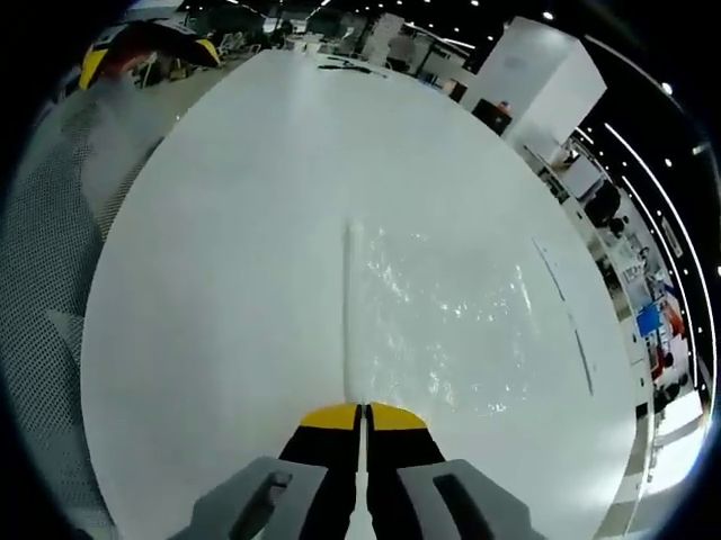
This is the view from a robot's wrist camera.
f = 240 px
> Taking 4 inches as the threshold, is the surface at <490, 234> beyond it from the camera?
yes
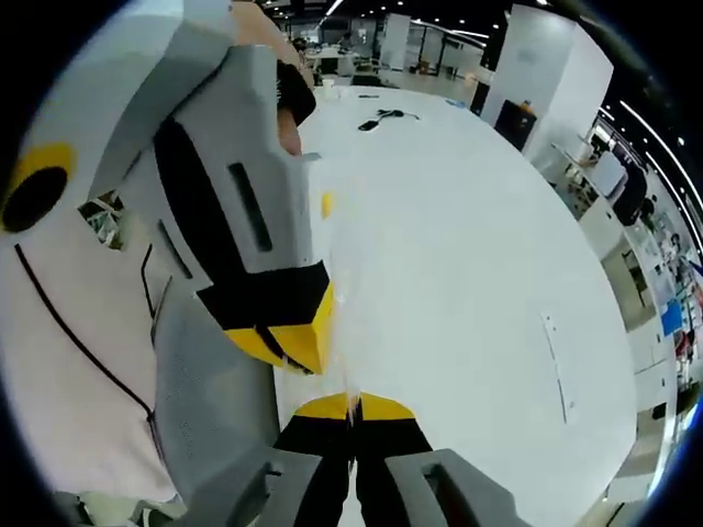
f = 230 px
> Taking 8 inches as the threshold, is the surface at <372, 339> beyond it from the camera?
yes
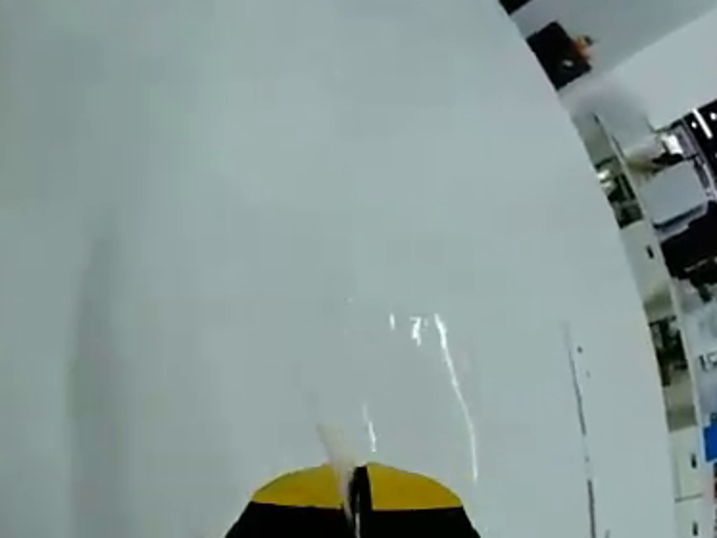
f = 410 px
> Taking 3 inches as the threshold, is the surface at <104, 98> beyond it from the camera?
yes
